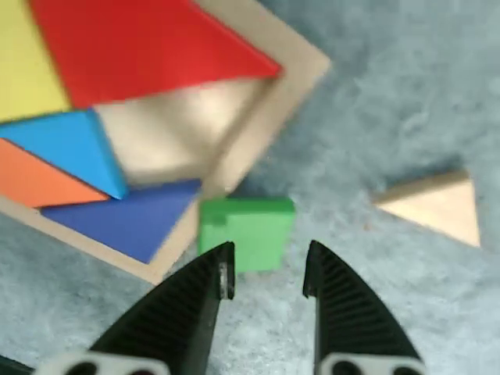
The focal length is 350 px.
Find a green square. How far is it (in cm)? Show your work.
Pixel: (245, 230)
Endpoints: (197, 236), (288, 235)
Span in pixels = √((288 − 197)² + (236 − 235)²) = 91 px
Actual span ≈ 3.4 cm
Depth = focal length × actual span / span in pixels = 350 × 3.4 / 91 = 13.1 cm
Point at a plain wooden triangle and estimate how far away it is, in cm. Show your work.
Pixel: (434, 208)
Endpoints: (424, 226), (446, 170)
Span in pixels = √((446 − 424)² + (226 − 170)²) = 60 px
Actual span ≈ 2.2 cm
Depth = focal length × actual span / span in pixels = 350 × 2.2 / 60 = 12.8 cm
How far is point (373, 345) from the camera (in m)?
0.080
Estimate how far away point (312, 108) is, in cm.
12.0
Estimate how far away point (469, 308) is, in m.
0.166
